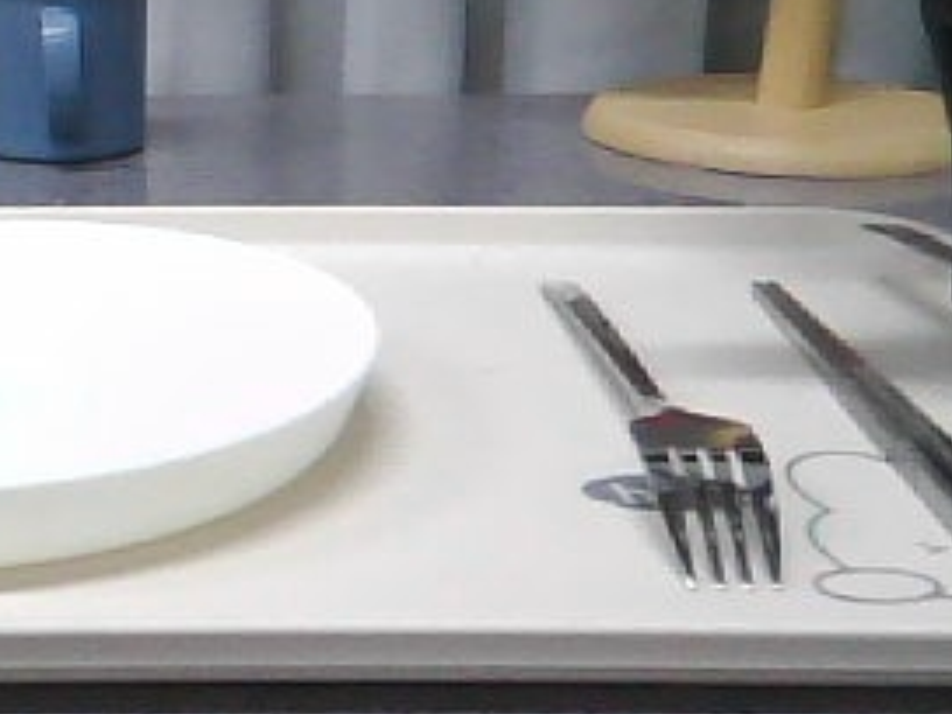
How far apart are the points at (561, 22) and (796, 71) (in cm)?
14.0
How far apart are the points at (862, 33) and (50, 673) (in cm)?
63.5
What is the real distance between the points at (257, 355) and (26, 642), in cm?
17.2
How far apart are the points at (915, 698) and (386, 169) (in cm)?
54.6
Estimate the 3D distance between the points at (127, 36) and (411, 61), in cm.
18.2
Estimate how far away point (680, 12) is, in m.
0.757
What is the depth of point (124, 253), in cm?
45.0
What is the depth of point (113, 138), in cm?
63.9
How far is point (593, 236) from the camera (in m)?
0.501
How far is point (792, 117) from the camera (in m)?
0.662
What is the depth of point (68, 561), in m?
0.306
